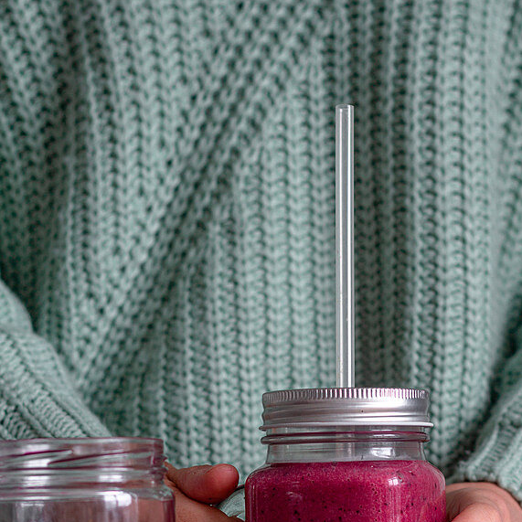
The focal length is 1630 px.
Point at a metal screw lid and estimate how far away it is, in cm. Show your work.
Pixel: (346, 407)
Edge pixels: (262, 409), (428, 407)
Size in pixels = sqrt((428 - 262)**2 + (409 - 407)**2) = 166 px
True size ~ 6.7 cm
Distance = focal length * true size / size in pixels = 1630 * 6.7 / 166 = 65.8 cm
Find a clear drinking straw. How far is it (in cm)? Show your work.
Pixel: (343, 247)
Edge pixels: (343, 104), (346, 386)
Size in pixels = sqrt((346 - 343)**2 + (386 - 104)**2) = 282 px
True size ~ 12.4 cm
Distance = focal length * true size / size in pixels = 1630 * 12.4 / 282 = 71.7 cm
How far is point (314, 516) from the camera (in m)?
0.645
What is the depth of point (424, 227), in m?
0.875
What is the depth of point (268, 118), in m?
0.855
